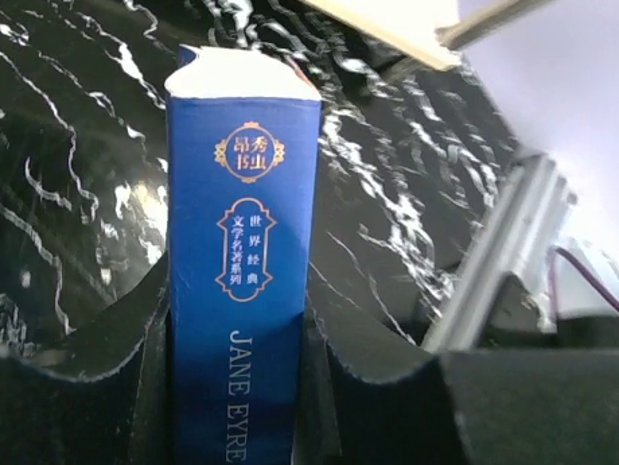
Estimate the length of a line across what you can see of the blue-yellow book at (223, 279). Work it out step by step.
Real size ≈ 2.7 cm
Endpoints: (170, 279), (306, 279)
Apparent size = 306 - 170 = 136 px
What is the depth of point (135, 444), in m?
0.08
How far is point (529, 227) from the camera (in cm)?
63.3
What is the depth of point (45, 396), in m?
0.04
